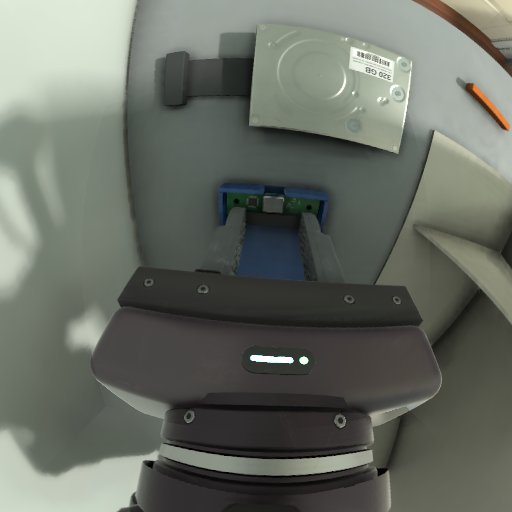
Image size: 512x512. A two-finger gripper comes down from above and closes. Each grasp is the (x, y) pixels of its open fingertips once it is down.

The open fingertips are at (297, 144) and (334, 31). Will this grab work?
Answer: Yes

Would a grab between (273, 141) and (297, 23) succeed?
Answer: Yes

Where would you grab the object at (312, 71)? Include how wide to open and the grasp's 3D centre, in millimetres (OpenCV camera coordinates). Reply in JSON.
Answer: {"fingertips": [[322, 149], [336, 30]], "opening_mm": 90, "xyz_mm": [49, -109, 108]}

